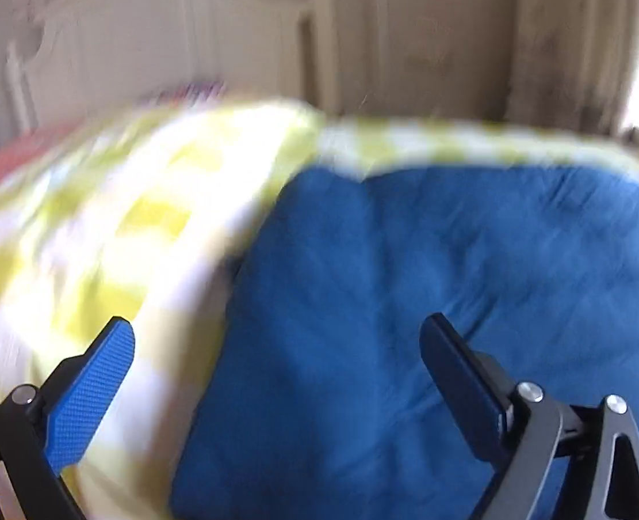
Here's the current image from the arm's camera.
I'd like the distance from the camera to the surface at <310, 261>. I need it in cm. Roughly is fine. 20 cm
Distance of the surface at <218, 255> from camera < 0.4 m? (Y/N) Y
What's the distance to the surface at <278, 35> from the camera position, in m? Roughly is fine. 1.05 m
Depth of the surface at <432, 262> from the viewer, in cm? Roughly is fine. 21 cm
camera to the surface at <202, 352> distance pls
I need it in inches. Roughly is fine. 9 in
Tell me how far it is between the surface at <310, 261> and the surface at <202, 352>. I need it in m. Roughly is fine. 0.10 m
